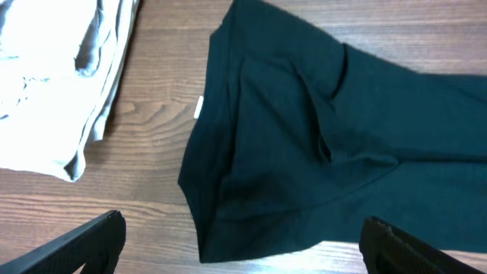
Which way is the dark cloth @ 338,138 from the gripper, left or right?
right
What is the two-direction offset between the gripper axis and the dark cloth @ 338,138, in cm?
right 10.5, down 4.9
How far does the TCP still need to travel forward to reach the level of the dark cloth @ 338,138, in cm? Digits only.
17.6
